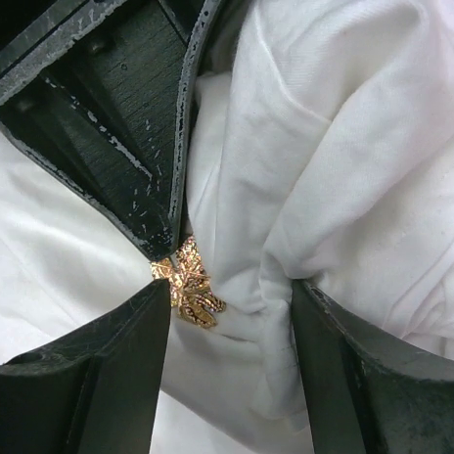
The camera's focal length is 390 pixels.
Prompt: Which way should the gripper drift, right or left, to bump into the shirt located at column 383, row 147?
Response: right

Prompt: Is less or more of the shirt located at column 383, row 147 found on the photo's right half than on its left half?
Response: more

